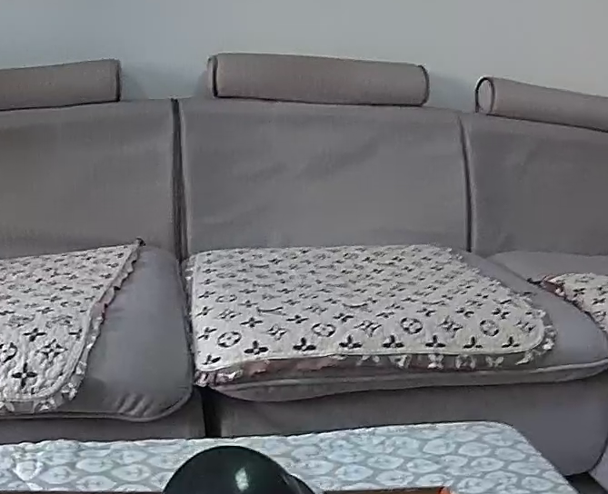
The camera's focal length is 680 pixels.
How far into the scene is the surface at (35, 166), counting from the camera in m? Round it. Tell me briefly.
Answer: Roughly 1.5 meters from the viewpoint.
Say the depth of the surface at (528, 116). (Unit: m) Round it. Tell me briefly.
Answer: About 1.8 meters.
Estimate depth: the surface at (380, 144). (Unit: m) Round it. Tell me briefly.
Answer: Looks like 1.7 meters.
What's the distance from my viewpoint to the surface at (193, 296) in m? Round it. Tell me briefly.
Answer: Close to 1.2 meters.
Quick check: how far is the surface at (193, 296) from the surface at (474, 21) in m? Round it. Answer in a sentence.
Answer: They're about 1.2 meters apart.
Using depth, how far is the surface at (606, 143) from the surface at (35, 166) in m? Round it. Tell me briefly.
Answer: Approximately 1.5 meters.
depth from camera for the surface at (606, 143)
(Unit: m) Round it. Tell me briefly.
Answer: 1.8 meters from the camera.
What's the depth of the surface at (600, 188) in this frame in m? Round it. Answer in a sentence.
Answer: The camera is 1.8 meters from the surface at (600, 188).
